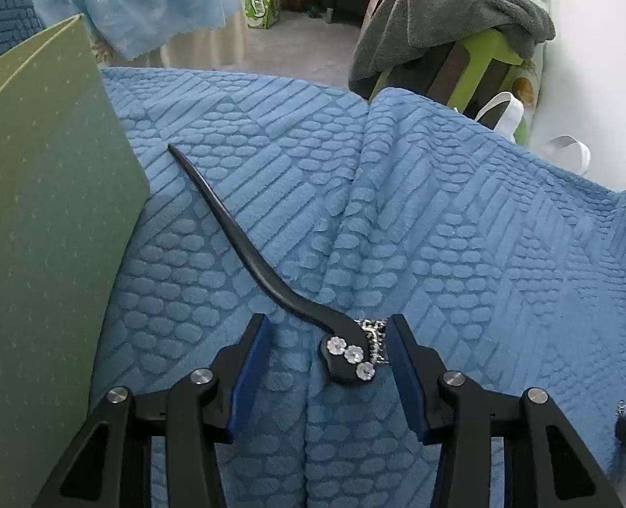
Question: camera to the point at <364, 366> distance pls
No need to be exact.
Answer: ~11 cm

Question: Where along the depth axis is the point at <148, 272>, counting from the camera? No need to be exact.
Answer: ~13 cm

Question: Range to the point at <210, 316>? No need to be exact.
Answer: ~13 cm

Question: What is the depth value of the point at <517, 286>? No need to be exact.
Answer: ~16 cm

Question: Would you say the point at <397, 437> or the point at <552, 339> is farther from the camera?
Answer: the point at <552, 339>

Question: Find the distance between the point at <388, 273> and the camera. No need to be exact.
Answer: ~14 cm

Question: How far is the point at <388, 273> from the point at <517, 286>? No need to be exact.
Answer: ~10 cm

